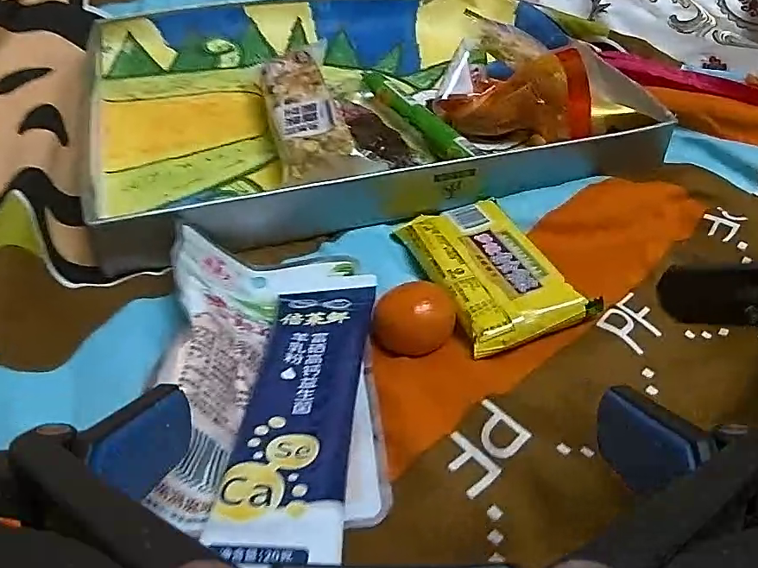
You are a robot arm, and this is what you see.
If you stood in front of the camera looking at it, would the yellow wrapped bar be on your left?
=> yes
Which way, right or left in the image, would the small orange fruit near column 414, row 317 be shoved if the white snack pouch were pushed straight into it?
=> right
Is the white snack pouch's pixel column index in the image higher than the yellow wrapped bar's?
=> no
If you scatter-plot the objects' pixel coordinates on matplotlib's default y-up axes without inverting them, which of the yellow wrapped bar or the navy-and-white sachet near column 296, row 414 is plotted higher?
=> the navy-and-white sachet
